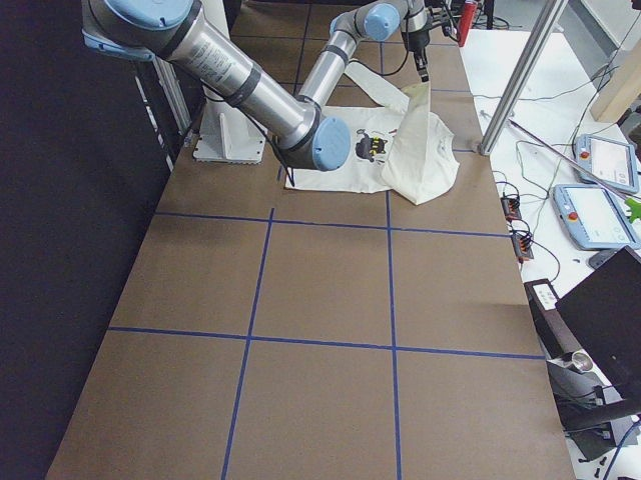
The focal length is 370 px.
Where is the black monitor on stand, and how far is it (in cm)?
(590, 335), 92.7 cm
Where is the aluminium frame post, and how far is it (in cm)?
(549, 16), 101.5 cm
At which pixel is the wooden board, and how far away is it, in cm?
(621, 90), 159.2 cm
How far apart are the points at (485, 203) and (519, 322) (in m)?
0.44
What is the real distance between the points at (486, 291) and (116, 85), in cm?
123.7
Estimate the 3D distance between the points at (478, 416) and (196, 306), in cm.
80.0
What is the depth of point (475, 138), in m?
1.49
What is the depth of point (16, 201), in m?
0.74
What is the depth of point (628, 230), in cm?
133.0
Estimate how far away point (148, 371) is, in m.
0.97
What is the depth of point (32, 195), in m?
0.79
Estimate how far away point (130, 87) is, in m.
1.14
